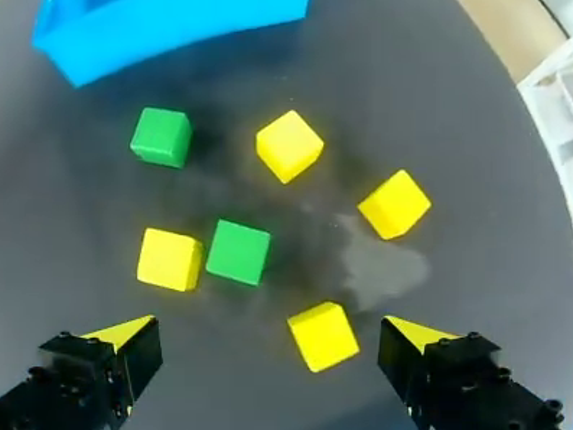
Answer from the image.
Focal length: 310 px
Question: Is the distance from the camera to the spot at [394, 309] greater than the distance to the yellow cube at pixel [322, 336]?
a: No b: Yes
Answer: b: Yes

Question: How far off is the spot at [54, 72] from whoever took this picture?
a: 12.9 centimeters b: 7.9 centimeters c: 21.1 centimeters d: 34.4 centimeters
Answer: c: 21.1 centimeters

Question: From the yellow cube at pixel [322, 336], how far is the spot at [59, 308]?
a: 9.3 centimeters b: 18.8 centimeters
Answer: b: 18.8 centimeters

Question: Measured from the camera, is the spot at [344, 123] farther than the spot at [214, 313]?
a: Yes b: No
Answer: a: Yes

Question: Is the camera closer to the spot at [452, 368] than to the spot at [195, 214]?
a: Yes b: No
Answer: a: Yes

Question: Let me know the depth of the spot at [59, 308].
a: 17.3 centimeters b: 33.2 centimeters c: 9.0 centimeters d: 4.7 centimeters
Answer: a: 17.3 centimeters

